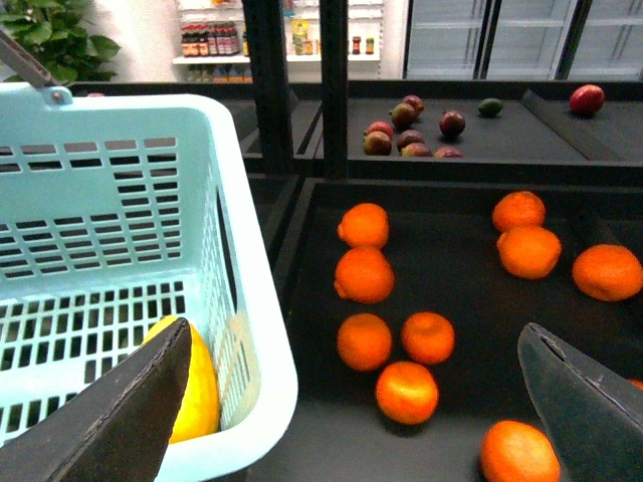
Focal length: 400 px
- At what distance from the camera does the surface at [181, 454] appear, in cm?
- 15.5 centimetres
- From where this photo was taken, how far away is the surface at [202, 231], in cm?
- 39.8 centimetres
- how far the surface at [71, 331] from the surface at [181, 454]
Use cm.
- 29.1 centimetres
